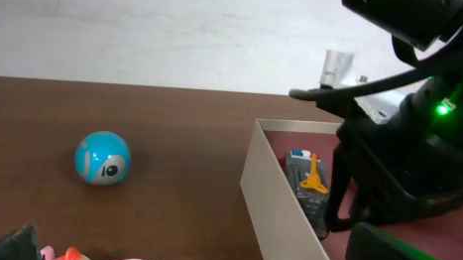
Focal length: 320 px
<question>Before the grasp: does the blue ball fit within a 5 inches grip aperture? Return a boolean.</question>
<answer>true</answer>
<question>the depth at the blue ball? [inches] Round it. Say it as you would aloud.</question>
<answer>thirteen inches</answer>
